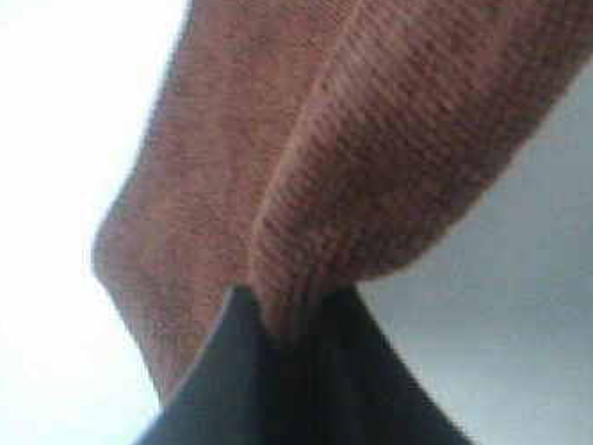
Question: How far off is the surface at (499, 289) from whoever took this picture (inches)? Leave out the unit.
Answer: 8.0

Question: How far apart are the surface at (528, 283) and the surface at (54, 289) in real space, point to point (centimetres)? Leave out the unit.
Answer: 15.5

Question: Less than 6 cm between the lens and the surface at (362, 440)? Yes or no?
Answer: No.

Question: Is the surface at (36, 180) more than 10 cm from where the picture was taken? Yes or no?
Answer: Yes.

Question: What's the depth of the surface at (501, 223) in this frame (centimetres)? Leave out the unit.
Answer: 20.1

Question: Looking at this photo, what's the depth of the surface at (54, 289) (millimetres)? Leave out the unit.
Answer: 287

